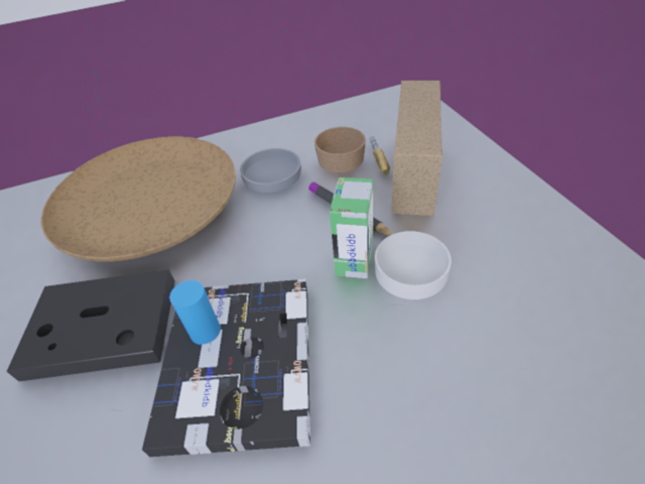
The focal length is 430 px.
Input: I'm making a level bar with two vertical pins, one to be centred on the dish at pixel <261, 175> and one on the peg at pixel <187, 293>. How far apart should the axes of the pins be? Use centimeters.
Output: 21
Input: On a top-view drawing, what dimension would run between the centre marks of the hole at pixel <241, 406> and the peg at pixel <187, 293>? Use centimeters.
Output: 7
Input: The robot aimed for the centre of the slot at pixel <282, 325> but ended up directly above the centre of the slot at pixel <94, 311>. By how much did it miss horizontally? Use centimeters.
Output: 15
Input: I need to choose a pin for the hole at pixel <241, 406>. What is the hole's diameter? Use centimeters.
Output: 3
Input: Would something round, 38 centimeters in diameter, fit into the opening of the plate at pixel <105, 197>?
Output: No
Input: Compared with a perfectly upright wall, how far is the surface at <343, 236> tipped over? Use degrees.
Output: 0
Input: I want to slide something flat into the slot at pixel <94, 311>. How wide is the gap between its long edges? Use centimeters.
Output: 1
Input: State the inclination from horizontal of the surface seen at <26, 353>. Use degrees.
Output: 0
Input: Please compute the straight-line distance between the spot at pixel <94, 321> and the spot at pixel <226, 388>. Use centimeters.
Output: 12
